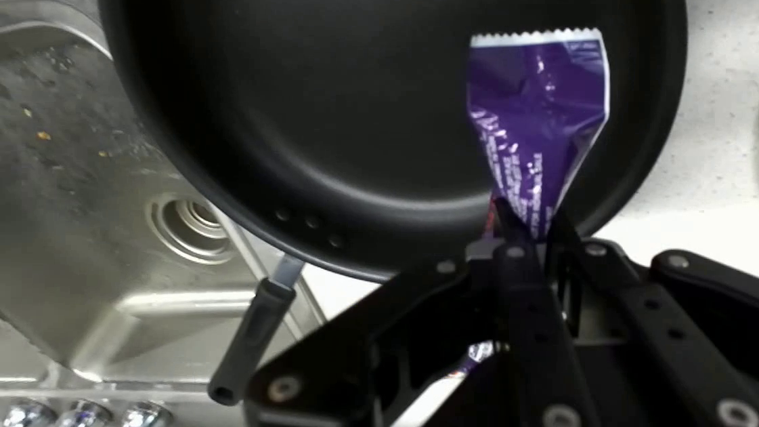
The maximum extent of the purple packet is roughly 0.064 m.
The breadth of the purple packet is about 0.036 m.
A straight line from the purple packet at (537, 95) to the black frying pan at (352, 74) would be 0.179 m long.
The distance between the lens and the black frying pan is 0.302 m.
